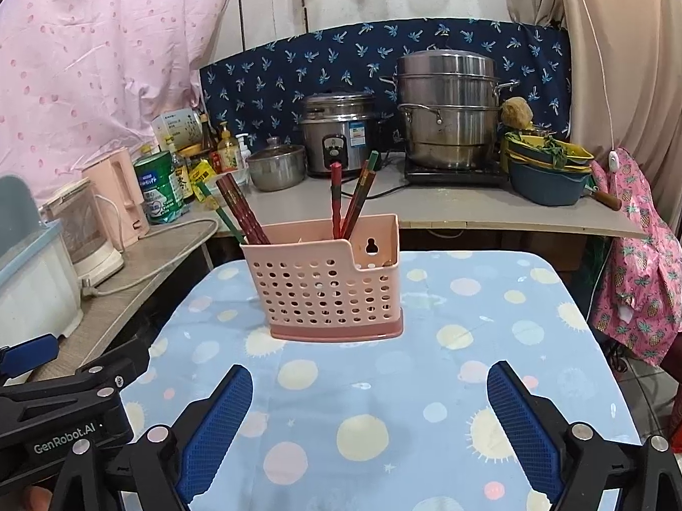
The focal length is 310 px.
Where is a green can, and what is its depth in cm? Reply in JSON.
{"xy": [157, 180], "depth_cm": 70.1}
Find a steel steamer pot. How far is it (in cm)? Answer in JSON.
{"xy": [448, 91], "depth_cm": 64.0}
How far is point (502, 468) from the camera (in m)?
0.24
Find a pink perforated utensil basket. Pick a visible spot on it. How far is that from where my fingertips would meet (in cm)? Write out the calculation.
Where the fingertips would meet: at (373, 369), depth ≈ 12.9 cm
Pink perforated utensil basket: at (322, 289), depth ≈ 36.6 cm
Ahead = object depth - fingertip depth = 36.6 - 12.9 = 23.7 cm
Right of the fingertips ≈ -5.8 cm
Down from the fingertips ≈ -3.0 cm
Distance = √(ahead² + right² + down²) = √(23.7² + (-5.8)² + (-3.0)²) = 24.6 cm
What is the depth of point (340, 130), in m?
0.81
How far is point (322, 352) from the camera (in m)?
0.39
